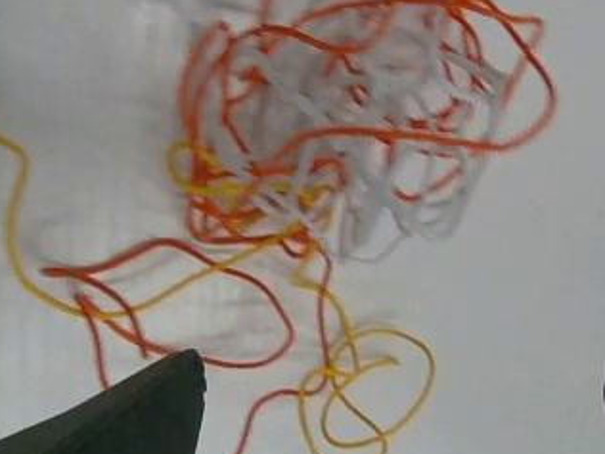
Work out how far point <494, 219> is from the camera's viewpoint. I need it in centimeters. roughly 27.8cm
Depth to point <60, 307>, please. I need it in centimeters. roughly 22.0cm
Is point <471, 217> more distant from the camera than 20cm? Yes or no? yes
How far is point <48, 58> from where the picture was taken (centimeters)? roughly 19.8cm
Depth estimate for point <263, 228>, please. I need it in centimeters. roughly 23.8cm
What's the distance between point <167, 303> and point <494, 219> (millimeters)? roughly 124mm
